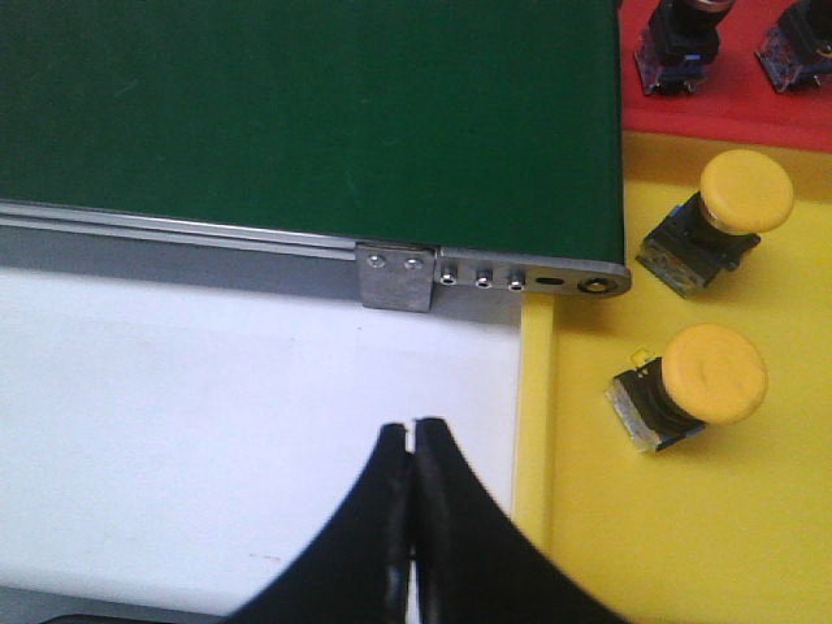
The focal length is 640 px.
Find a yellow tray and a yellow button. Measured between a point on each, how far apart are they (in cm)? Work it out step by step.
Yellow tray: at (709, 529), depth ≈ 28.8 cm
Yellow button: at (715, 377), depth ≈ 23.6 cm
Offset across the image ≈ 7.7 cm
Depth offset = 28.8 - 23.6 = 5.2 cm
Total distance = sqrt(offset across the image^2 + depth offset^2) = sqrt(7.7^2 + 5.2^2) = 9.3 cm
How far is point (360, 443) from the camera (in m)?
0.299
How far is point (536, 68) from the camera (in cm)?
29.3
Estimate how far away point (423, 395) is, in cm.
30.8
